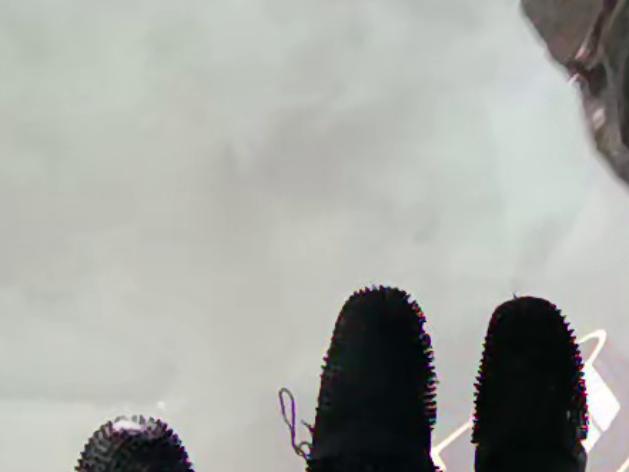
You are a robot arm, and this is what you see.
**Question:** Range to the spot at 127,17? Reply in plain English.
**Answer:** The depth of the spot at 127,17 is 57.1 cm.

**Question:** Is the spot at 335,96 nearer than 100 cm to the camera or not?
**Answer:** Yes.

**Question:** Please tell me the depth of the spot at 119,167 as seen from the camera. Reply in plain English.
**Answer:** In camera coordinates, the spot at 119,167 has a depth of 54.9 cm.

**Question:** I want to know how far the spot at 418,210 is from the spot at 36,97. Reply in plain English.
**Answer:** The Euclidean distance from the spot at 418,210 to the spot at 36,97 measures 26.0 cm.

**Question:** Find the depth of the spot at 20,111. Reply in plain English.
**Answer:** In this image, the depth of the spot at 20,111 is roughly 53.2 cm.

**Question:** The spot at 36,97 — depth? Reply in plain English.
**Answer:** The spot at 36,97 lies at roughly 53.8 cm from the camera.

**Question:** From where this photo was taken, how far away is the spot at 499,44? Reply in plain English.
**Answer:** From the lens, the spot at 499,44 is about 67.0 cm away.

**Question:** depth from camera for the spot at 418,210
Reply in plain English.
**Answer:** The z-distance from the camera to the spot at 418,210 is 61.2 cm.

